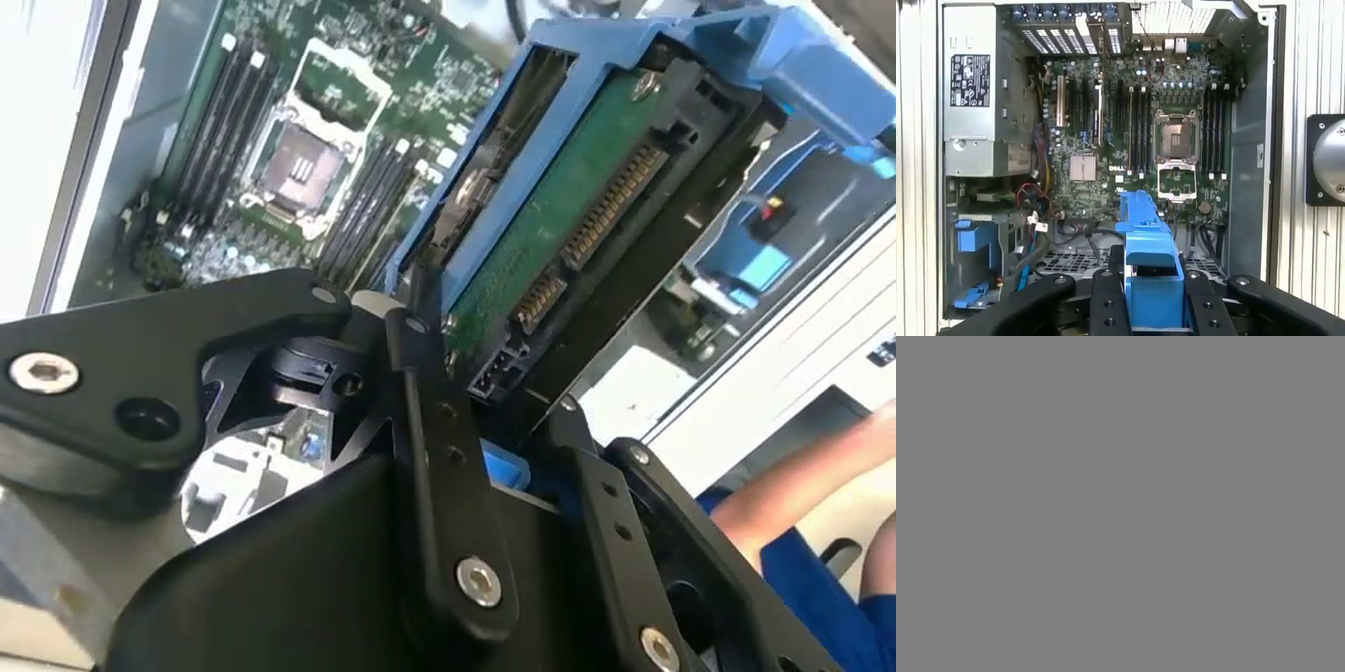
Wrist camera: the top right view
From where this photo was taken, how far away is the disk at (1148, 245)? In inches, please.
It's 4.6in away.
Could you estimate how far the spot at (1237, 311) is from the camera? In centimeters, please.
Its depth is about 10.9cm.
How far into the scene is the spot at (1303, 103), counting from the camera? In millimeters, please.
It's 492mm away.
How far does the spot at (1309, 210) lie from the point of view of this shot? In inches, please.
Roughly 19.6in.
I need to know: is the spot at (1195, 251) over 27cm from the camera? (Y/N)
Y
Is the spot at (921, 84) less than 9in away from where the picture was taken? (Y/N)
N
